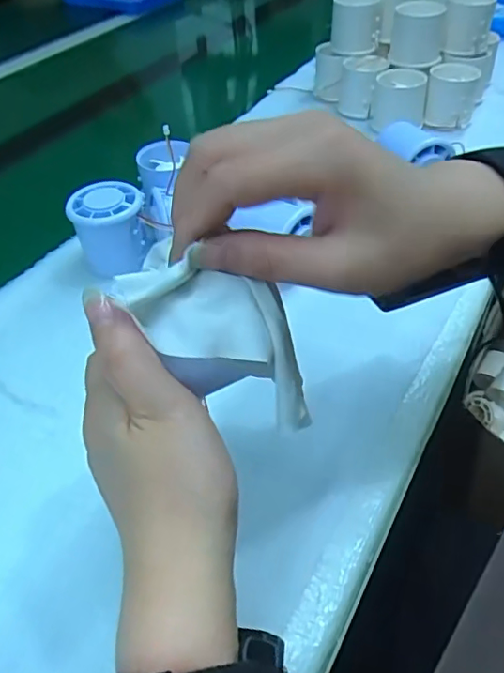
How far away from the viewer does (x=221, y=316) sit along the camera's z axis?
197 millimetres

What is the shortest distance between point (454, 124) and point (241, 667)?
0.56 meters

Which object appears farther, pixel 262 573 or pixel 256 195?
pixel 262 573

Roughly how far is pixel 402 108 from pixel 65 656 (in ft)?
1.81

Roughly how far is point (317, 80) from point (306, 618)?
567 mm

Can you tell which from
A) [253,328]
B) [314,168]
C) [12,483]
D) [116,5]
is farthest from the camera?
[116,5]

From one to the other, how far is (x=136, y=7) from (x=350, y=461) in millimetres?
1008

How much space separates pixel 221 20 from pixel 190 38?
0.09 metres

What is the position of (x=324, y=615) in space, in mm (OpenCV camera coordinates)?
(33, 129, 256)

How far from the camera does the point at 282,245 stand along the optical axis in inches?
7.53

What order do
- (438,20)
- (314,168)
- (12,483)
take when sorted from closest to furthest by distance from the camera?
(314,168), (12,483), (438,20)

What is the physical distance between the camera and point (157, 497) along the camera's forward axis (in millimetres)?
180

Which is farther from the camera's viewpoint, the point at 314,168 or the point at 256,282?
the point at 256,282

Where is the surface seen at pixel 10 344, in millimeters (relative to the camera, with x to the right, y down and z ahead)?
(-171, 5, 384)

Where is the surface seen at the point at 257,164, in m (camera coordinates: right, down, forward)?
(0.002, -0.057, 0.178)

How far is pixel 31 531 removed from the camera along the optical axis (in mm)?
286

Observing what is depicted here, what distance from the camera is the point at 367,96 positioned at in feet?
1.92

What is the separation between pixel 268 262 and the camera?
7.51 inches

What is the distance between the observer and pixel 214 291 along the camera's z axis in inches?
7.77

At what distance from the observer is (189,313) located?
0.645 ft

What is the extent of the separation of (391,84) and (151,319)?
47.2cm

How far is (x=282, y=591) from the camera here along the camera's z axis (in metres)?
0.26

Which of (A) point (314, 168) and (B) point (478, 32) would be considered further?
(B) point (478, 32)
